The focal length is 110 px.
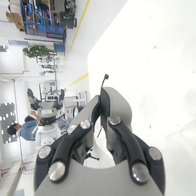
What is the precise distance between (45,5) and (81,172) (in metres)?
4.900

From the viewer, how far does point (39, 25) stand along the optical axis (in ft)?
13.062

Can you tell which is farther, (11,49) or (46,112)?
(11,49)

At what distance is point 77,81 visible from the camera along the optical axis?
374.2 cm

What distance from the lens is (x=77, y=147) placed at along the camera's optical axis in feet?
0.255

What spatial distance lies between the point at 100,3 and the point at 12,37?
4075 millimetres

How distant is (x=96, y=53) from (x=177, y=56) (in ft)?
1.457

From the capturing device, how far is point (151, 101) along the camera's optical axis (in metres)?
0.282

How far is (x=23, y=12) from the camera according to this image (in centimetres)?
377.2

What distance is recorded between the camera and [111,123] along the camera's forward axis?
8.7cm

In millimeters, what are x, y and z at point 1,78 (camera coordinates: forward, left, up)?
(5879, 5127, 1039)

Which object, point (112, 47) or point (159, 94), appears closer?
point (159, 94)

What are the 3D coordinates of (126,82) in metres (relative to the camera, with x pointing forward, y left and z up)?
(0.372, -0.097, 0.054)

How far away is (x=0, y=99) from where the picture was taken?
239.73 inches

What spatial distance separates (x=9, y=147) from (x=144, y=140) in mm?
8153

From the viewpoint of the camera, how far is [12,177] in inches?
217.41

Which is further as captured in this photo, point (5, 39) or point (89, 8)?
point (5, 39)
